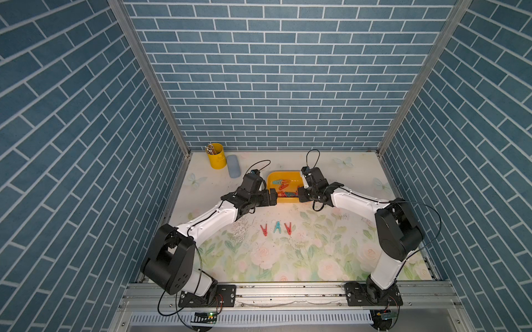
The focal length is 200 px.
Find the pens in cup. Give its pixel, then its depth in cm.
(209, 149), 100.0 cm
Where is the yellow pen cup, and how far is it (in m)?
(218, 160), 1.077 m
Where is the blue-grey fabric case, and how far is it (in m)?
(233, 168), 1.120 m
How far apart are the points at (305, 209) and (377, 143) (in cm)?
64.1
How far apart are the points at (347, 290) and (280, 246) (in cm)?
29.6
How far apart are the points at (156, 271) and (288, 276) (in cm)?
51.4
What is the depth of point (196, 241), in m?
0.466
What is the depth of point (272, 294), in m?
0.767
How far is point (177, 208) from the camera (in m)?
0.997
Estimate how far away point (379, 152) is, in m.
1.260
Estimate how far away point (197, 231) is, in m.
0.480
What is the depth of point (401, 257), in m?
0.482
